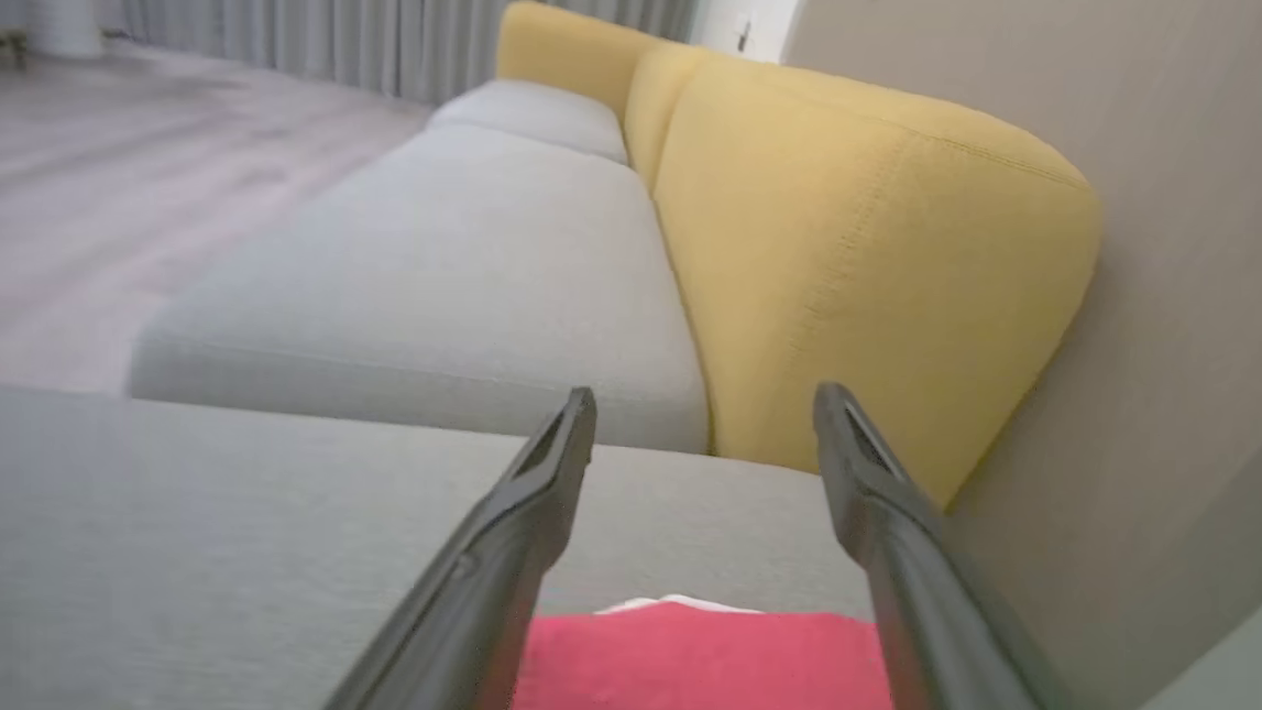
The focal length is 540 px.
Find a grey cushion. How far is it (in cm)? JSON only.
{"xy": [492, 109], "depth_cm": 159.6}
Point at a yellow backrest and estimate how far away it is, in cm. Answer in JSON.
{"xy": [884, 225], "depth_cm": 46.7}
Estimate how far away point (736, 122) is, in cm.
81.6
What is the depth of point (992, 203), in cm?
46.6
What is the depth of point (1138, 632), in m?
0.486
